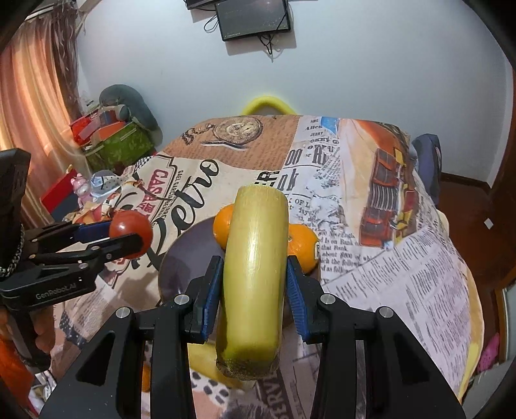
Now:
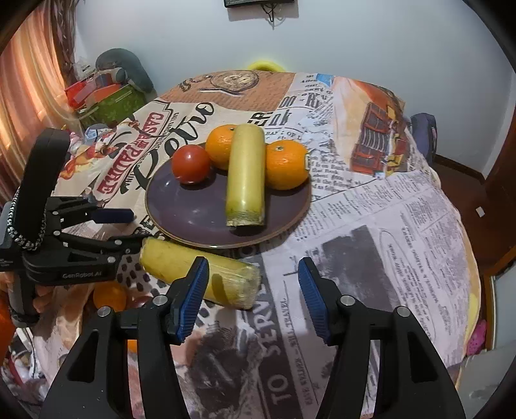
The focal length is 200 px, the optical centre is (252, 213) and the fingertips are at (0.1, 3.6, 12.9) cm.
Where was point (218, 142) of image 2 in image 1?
[225, 226]
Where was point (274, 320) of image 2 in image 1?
[284, 398]
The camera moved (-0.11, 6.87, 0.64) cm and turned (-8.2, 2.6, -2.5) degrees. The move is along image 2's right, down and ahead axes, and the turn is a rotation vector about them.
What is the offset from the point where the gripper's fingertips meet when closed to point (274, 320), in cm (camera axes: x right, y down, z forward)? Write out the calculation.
Match in image 1: (284, 398)
Lens distortion: too large to triangulate
Depth by eye: about 14.3 cm
Right of the camera: about 1.8 cm
Down from the camera: about 8.6 cm
From the fingertips = (right, down, depth) - fingertips = (1.8, 8.6, 14.3) - (0.1, 3.6, 12.9) = (1.7, 5.0, 1.4) cm
Between the fingers? no
